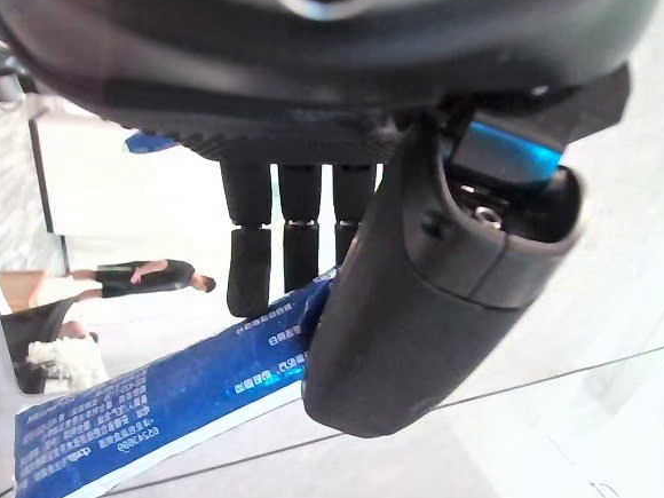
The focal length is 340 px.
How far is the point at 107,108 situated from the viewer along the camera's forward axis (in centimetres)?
5.2

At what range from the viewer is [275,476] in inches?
23.65

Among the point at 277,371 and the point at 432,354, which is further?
the point at 277,371

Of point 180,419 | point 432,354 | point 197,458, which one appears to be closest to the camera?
point 432,354

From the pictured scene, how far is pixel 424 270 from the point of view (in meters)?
0.054

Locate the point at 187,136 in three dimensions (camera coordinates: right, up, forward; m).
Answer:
(-0.026, 0.020, 0.065)

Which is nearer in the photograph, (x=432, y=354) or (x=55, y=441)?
(x=432, y=354)

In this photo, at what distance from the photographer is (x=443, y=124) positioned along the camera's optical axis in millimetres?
53

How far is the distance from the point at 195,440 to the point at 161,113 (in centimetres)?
9.3

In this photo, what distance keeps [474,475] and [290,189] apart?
2.798ft

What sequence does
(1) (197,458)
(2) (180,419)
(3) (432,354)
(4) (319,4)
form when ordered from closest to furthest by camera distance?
(4) (319,4) → (3) (432,354) → (2) (180,419) → (1) (197,458)

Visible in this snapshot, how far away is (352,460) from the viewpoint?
0.636m

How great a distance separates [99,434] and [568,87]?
141 mm

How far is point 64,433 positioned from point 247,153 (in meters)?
0.103

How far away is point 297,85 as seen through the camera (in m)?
0.047

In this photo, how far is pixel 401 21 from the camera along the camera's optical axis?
40 millimetres

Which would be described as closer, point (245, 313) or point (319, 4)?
point (319, 4)

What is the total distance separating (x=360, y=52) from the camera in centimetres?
4.2

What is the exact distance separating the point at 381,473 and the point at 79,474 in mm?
689

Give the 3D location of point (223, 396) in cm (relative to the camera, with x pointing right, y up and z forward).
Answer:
(-3.3, -4.5, 10.4)

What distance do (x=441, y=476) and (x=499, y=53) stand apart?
86.0cm

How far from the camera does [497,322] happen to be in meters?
0.059

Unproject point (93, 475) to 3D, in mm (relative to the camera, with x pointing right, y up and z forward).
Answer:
(-69, -66, 100)
